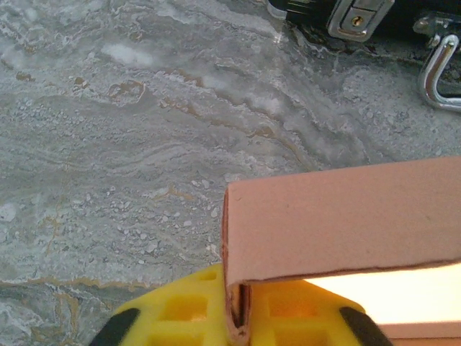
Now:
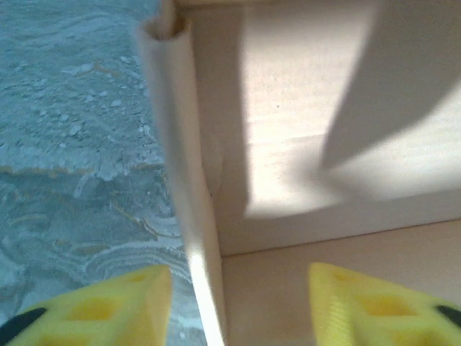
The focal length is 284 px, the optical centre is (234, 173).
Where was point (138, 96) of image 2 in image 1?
[206, 217]
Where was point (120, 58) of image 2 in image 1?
[192, 182]
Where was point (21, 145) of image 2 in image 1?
[108, 261]
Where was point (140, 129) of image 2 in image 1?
[208, 247]
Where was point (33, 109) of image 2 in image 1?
[119, 228]
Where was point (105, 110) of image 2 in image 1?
[178, 230]
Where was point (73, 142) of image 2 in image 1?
[149, 259]
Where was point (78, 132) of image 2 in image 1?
[155, 250]
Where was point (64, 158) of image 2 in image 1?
[142, 273]
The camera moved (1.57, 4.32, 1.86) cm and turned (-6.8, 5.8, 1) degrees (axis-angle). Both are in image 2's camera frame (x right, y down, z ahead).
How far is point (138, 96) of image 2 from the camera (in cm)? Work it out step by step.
Same point in image 1: (206, 217)
Lens distortion: small
With the camera's turn undone = (206, 217) rotated by (6.8, -5.8, -1) degrees = (178, 184)
Disparity in y = 184 − 96 = 88 px
Pixels from centre = 184 − 173 = 11 px
Depth = (focal length × move down − pixels from centre × move ahead) / disparity = (284 × 4.32 − 11 × 1.86) / 88 = (1226.88 − 20.46) / 88 = 1206.42 / 88 = 13.7 cm
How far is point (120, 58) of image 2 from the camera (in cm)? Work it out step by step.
Same point in image 1: (192, 182)
Lens distortion: small
With the camera's turn undone = (192, 182) rotated by (6.8, -5.8, -1) degrees = (162, 149)
Disparity in y = 149 − 58 = 91 px
Pixels from centre = 149 − 173 = -24 px
Depth = (focal length × move down − pixels from centre × move ahead) / disparity = (284 × 4.32 − (-24) × 1.86) / 91 = (1226.88 − (-44.64)) / 91 = 1271.52 / 91 = 14.0 cm
